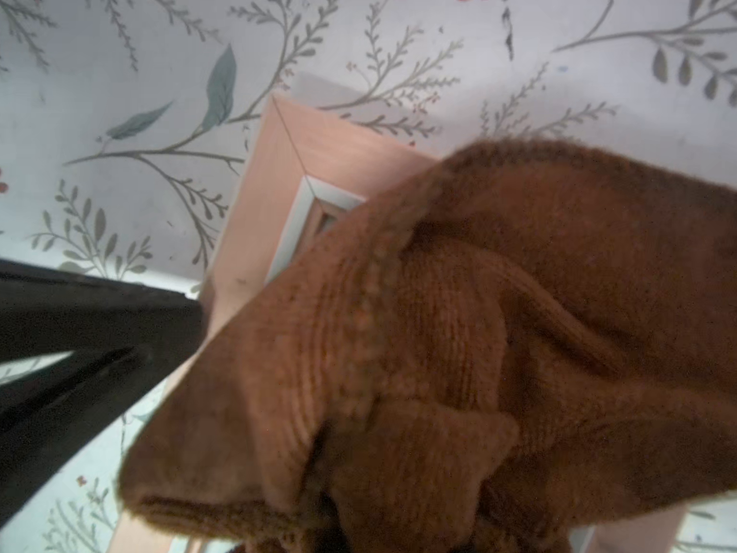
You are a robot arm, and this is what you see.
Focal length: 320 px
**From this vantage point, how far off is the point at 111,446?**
13.4 centimetres.

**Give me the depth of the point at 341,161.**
9.7 centimetres.

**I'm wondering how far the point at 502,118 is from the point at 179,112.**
11.6 centimetres.

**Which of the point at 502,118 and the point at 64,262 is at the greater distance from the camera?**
The point at 64,262.

